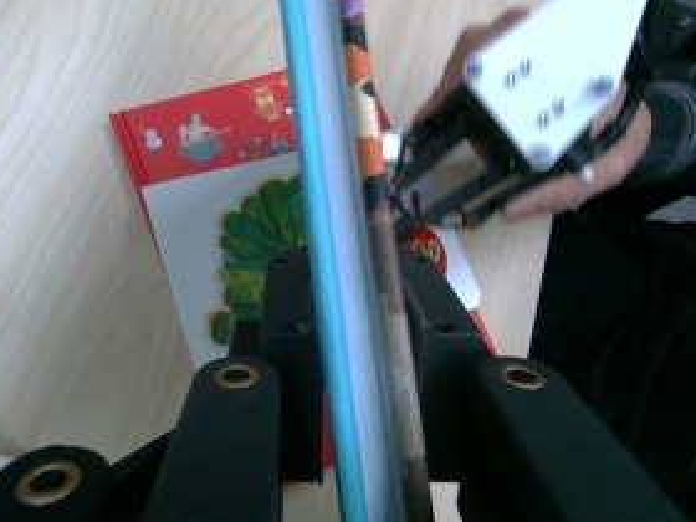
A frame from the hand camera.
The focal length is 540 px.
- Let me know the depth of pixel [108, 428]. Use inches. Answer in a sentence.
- It's about 11.4 inches away.
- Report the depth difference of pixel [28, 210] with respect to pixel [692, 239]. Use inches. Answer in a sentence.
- My estimate is -7.2 inches.
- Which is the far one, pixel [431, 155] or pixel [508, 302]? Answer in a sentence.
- My answer is pixel [508, 302].
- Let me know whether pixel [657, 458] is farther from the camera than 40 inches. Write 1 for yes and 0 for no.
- 0
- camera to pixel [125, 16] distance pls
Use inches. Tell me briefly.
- About 14.0 inches from the camera.
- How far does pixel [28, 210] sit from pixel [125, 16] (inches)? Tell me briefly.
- Best guess: 6.0 inches.
